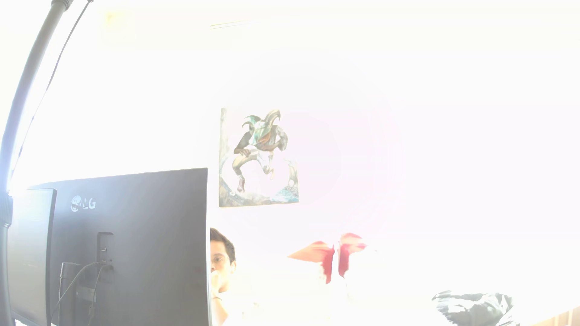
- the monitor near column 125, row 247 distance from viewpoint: 29.2in
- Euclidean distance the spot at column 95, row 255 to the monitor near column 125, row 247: 3.5in
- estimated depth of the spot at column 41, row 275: 25.2in
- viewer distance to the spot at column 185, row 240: 29.9in
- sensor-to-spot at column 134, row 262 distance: 28.9in
